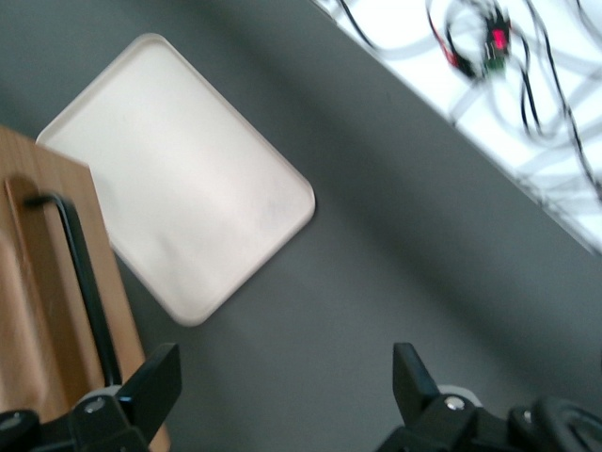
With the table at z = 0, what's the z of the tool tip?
about 36.5 cm
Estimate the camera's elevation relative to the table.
about 52.2 cm
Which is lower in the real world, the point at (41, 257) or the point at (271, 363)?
the point at (271, 363)
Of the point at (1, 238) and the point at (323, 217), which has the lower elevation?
the point at (323, 217)
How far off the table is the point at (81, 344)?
about 26.0 cm
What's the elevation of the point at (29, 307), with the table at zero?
about 29.0 cm
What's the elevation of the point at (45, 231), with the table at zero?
about 25.8 cm
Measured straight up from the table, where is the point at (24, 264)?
about 28.5 cm
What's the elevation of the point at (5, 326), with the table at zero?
about 29.6 cm
